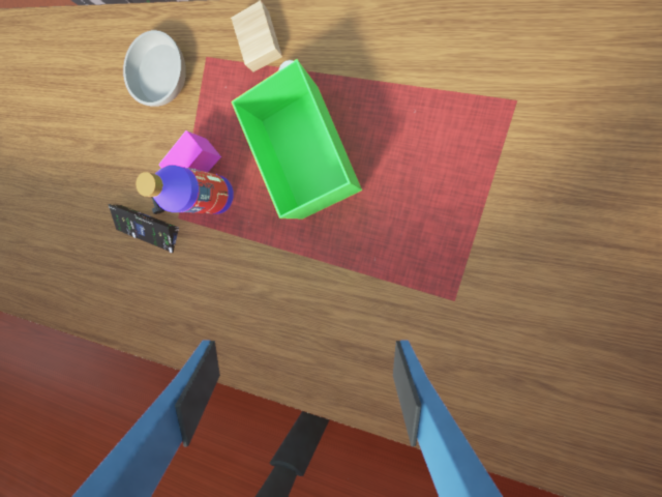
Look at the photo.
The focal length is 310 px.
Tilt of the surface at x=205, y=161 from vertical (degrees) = 0
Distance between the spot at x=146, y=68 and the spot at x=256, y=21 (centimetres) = 22.8
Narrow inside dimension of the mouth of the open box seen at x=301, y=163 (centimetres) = 10.0
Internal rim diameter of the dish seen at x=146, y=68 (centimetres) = 11.0
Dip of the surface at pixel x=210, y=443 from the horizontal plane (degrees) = 90
